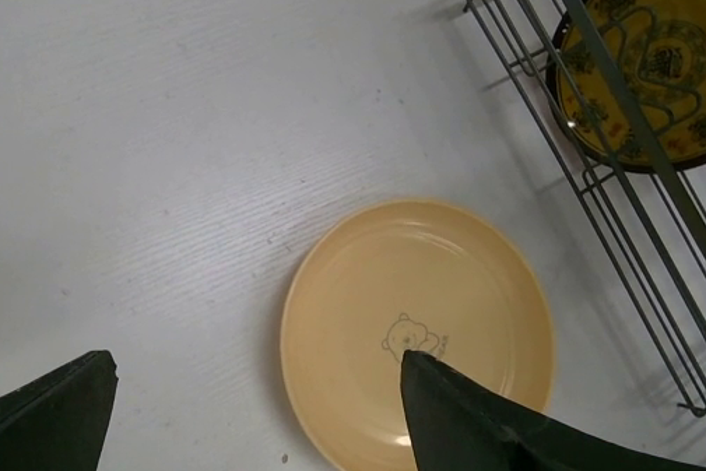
Starting from the centre of the picture, which direction leads toward the rack near (636, 204), left or right?
[1] left
[2] right
2
Does dragging the rack near (636, 204) leftward take it away from the middle of the image?
[1] yes
[2] no
2
